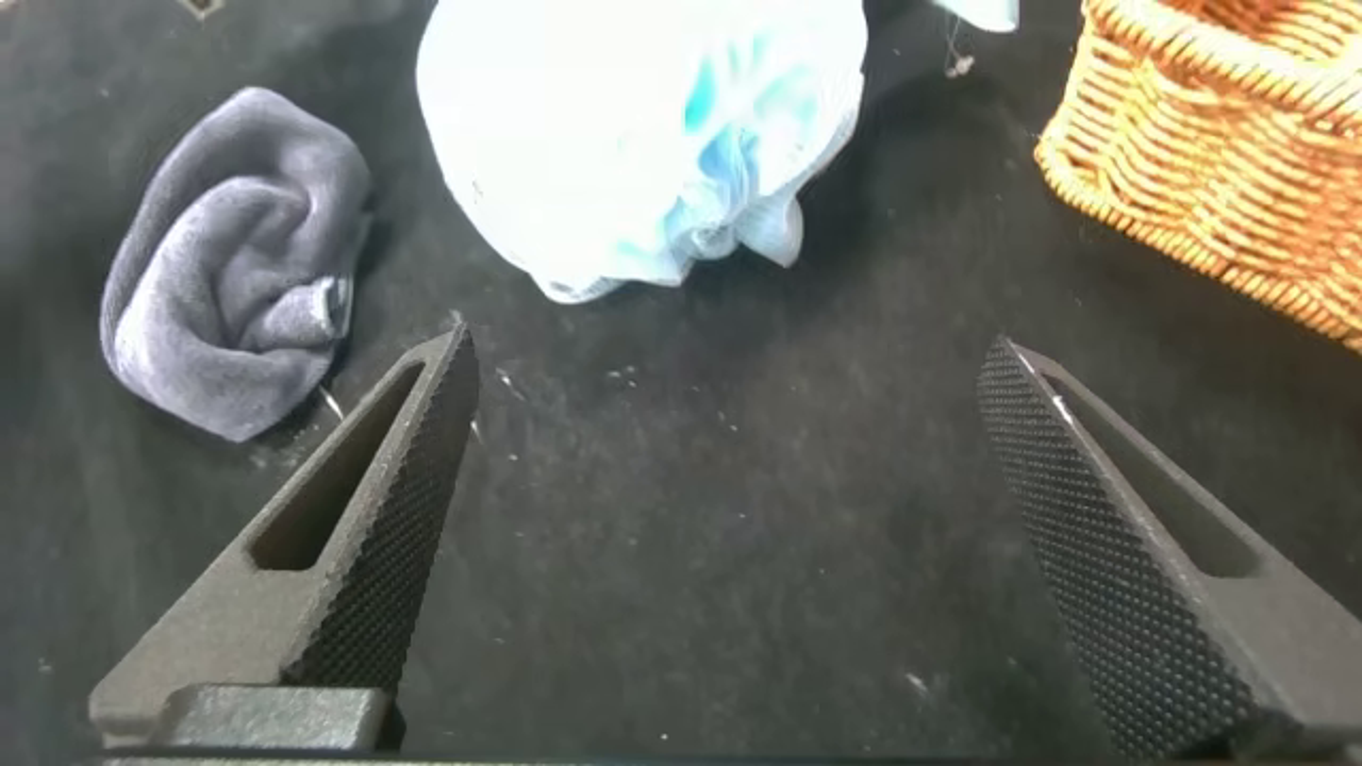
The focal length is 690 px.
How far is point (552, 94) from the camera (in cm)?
19.1
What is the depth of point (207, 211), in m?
0.260
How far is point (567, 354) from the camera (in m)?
0.245
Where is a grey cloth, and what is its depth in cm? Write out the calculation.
Location: (224, 311)
Edge pixels: (170, 412), (317, 119)
Size in the image = sqrt((317 - 170)^2 + (412 - 119)^2) = 328 px
True size: about 12.6 cm
Depth = focal length * true size / size in the image = 690 * 12.6 / 328 = 26.5 cm
